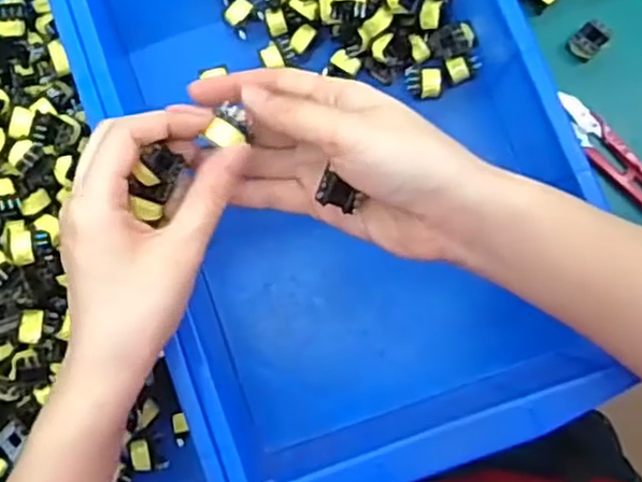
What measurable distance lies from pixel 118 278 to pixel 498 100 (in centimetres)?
26.7

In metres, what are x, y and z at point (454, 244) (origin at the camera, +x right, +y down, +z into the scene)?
(0.059, 0.001, 0.355)

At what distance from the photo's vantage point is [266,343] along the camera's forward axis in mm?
491

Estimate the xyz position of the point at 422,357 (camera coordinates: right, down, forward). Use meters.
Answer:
(0.061, 0.071, 0.494)

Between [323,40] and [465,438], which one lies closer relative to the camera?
[465,438]

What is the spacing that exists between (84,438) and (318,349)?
7.35 inches

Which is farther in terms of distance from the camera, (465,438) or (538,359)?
(538,359)

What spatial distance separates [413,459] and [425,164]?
162mm

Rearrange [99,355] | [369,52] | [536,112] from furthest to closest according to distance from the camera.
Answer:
[369,52], [536,112], [99,355]

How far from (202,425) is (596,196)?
0.23 m

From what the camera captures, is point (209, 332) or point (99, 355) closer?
point (99, 355)

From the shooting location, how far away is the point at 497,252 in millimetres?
356

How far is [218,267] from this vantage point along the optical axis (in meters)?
0.49

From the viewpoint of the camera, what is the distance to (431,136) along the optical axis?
1.123 ft

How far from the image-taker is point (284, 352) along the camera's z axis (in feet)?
1.61

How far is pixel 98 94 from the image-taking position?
417mm

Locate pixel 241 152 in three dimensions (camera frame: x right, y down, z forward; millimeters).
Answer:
(-37, -41, 354)

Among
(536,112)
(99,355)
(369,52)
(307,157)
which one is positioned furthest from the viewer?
(369,52)

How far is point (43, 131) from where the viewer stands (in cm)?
42.3

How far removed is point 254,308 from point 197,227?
15.6cm

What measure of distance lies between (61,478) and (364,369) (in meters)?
0.20

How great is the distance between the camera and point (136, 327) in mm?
335

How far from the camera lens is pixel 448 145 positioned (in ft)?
1.13
